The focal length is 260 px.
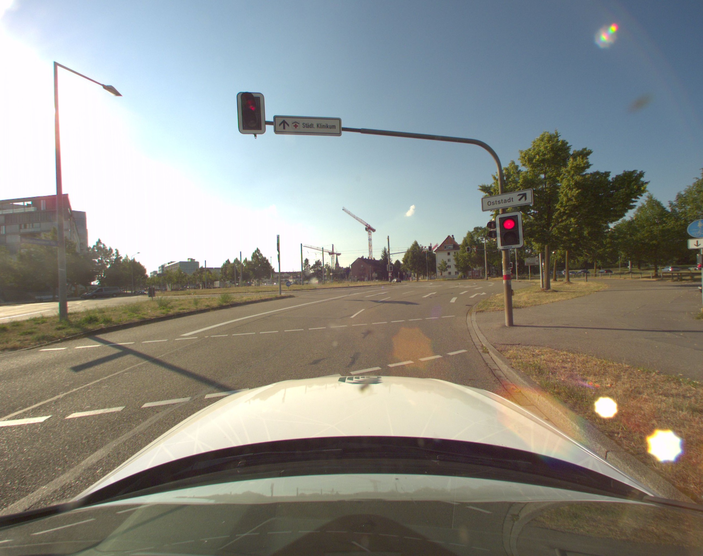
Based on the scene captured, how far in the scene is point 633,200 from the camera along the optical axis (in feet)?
43.6

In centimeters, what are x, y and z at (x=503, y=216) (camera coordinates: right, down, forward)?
(899, -361, 1607)

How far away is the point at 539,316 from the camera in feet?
27.7

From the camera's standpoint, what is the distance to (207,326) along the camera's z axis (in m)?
8.76

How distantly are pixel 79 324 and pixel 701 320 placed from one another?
17606 mm

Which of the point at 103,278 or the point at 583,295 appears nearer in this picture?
the point at 583,295

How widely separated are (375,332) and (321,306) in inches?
297

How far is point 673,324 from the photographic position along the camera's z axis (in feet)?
20.5

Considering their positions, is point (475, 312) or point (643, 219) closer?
point (475, 312)

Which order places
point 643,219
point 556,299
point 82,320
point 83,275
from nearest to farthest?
point 82,320 < point 556,299 < point 643,219 < point 83,275

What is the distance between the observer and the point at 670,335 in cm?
546

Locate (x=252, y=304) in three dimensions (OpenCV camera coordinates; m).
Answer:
(-6.47, 1.72, 16.38)

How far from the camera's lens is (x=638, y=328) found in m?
6.26

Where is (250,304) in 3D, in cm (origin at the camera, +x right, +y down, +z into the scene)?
(-659, 173, 1638)

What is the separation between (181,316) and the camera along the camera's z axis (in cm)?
1154

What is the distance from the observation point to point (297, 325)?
8.65m

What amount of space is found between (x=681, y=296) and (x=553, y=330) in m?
9.43

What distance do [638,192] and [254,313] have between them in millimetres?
18810

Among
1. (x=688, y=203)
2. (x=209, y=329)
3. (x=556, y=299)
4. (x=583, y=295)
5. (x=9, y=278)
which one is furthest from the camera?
(x=9, y=278)

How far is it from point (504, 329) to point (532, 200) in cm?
351

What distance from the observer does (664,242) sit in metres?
19.6

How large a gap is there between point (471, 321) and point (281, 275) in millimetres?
16610

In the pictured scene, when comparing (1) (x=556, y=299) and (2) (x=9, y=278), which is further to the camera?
(2) (x=9, y=278)
